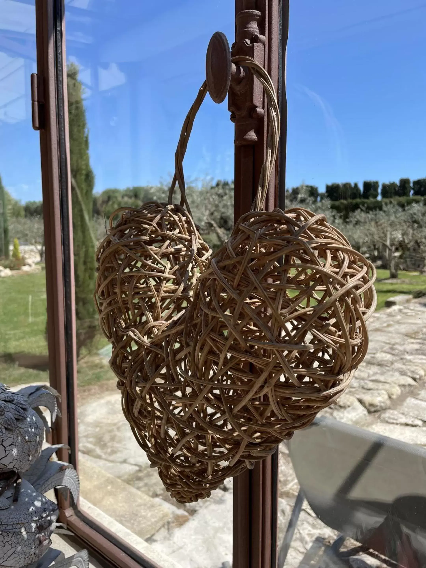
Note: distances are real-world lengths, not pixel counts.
- What distance is there between pixel x=350, y=473 and pixel x=333, y=473? Reply in plain English.
- Around 2.0 cm, point to point.
- Determine the distance from the round metal disc at x=218, y=67 to pixel x=268, y=11. Reply in plain English.
- Approximately 14.5 cm.
- I need to know: is pixel x=333, y=473 nearer the camera than the round metal disc is?
- no
- From this vantage point, how far off is pixel x=268, y=11? Reply in plain English.
- 57.5 cm, roughly.
- What distance is pixel x=162, y=459 from the camera at? Reply in plain English.
- About 49.0 cm from the camera.
- At what distance from the camera does pixel x=350, y=473 appear? Reply in plain English.
- It's roughly 61.0 cm from the lens.
